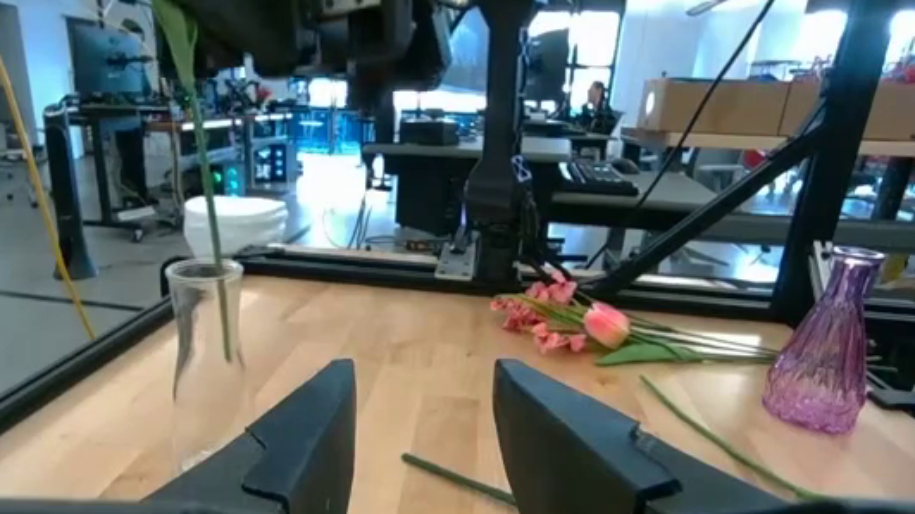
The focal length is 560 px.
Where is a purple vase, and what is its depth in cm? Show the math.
Pixel: (838, 333)
Endpoints: (805, 429), (851, 248)
Size in pixels = √((851 - 805)² + (429 - 248)²) = 187 px
Real size ≈ 15.5 cm
Distance = focal length · real size / size in pixels = 560 · 15.5 / 187 = 46.4 cm
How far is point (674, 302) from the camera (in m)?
0.737
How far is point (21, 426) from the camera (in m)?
0.439
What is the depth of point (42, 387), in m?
0.472
